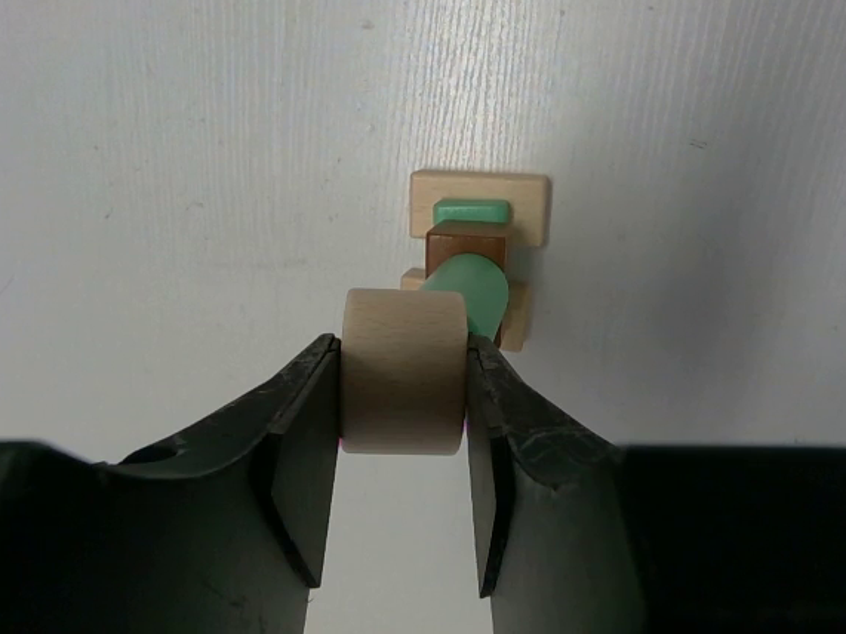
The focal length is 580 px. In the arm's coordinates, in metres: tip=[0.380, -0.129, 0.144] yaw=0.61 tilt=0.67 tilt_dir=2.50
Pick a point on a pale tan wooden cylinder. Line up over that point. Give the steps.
Pale tan wooden cylinder: at (400, 394)
Where the gripper would land: (405, 349)
Offset right in the picture ≈ 0.005 m
Offset up in the picture ≈ -0.003 m
Picture right, in the arm's axes = (cos(yaw), sin(yaw)) = (cos(0.61), sin(0.61)) = (0.820, 0.573)
Picture up, in the arm's axes = (-sin(yaw), cos(yaw)) = (-0.573, 0.820)
Move = offset right × picture right + offset up × picture up = 0.005 × (0.820, 0.573) + (-0.003) × (-0.573, 0.820) = (0.006, 0.000) m
Target = tip + move = (0.380, -0.129) + (0.006, 0.000) = (0.386, -0.129) m
Length of the move = √(0.006² + 0.000²) = 0.006 m
Already lined up (within 0.02 m)? 0.006 < 0.02, so yes
